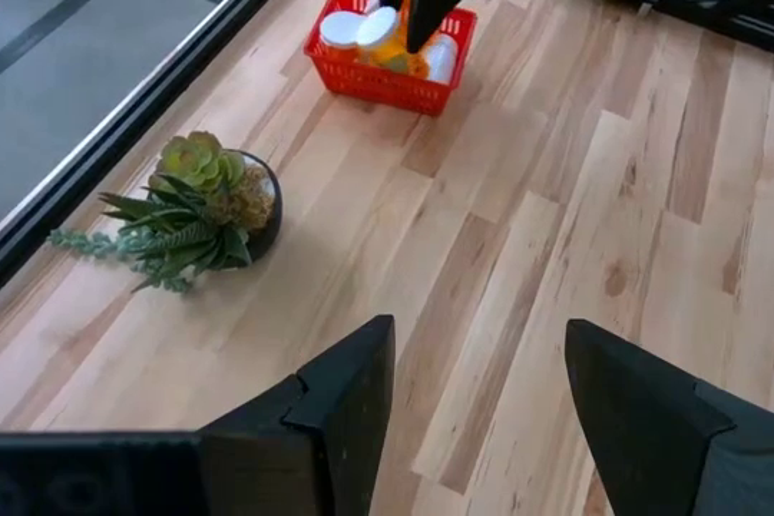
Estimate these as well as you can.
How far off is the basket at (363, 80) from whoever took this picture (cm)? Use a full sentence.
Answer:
The range from the camera to the basket at (363, 80) is 46.4 cm.
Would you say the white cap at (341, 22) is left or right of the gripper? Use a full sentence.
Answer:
The side of the gripper that the white cap at (341, 22) is on is the left.
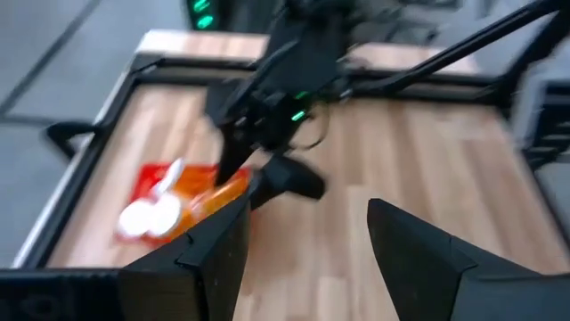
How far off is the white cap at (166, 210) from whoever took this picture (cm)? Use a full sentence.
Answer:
The range from the camera to the white cap at (166, 210) is 33.8 cm.
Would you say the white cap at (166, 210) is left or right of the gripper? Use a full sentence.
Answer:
The side of the gripper that the white cap at (166, 210) is on is the left.
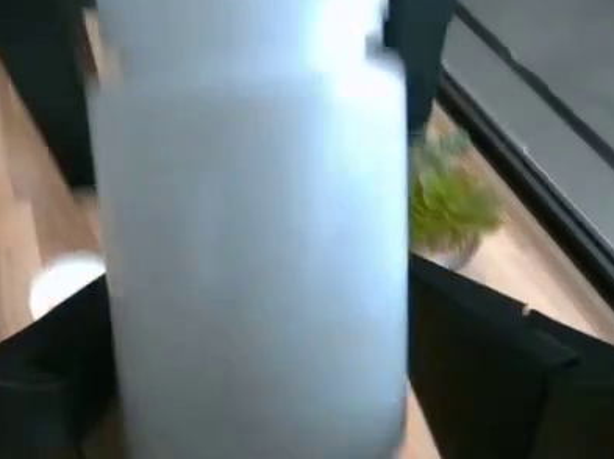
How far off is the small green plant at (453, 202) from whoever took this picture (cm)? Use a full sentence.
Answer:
The range from the camera to the small green plant at (453, 202) is 29.8 cm.
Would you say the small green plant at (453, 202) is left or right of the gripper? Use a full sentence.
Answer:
The side of the gripper that the small green plant at (453, 202) is on is the right.
